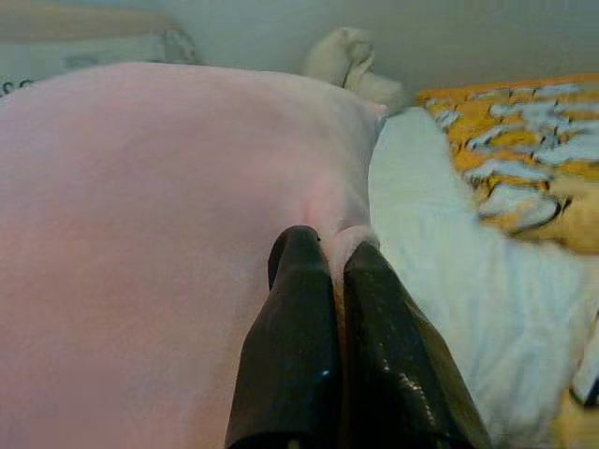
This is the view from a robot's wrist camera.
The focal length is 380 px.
<question>i need the depth for the spot at pixel (114, 402)
(Unit: cm)</question>
<answer>8.4cm from the camera.</answer>
<question>is the camera less than 60cm away from the spot at pixel (526, 339)
Write 1 for yes and 0 for no.</question>
<answer>1</answer>
<question>How far does the spot at pixel (237, 142) lie from the point of view of this shot? (Unit: cm)</question>
<answer>It's 14.4cm away.</answer>
<question>What's the camera depth reading for the spot at pixel (575, 139)? (Unit: cm)</question>
<answer>About 78.7cm from the camera.</answer>
<question>what is distance of the spot at pixel (259, 134) to the camera
(Unit: cm)</question>
<answer>I'd estimate 15.2cm.</answer>
<question>I want to know how far the spot at pixel (259, 134) is from the spot at pixel (237, 142). (Unit: cm)</question>
<answer>Approximately 1.2cm.</answer>
<question>Which has the larger depth value, the spot at pixel (355, 298) or the spot at pixel (476, 99)?</question>
<answer>The spot at pixel (476, 99), by depth.</answer>
<question>What distance separates the spot at pixel (575, 139) from the spot at pixel (114, 402)? (Unit: cm)</question>
<answer>They're about 95.5cm apart.</answer>
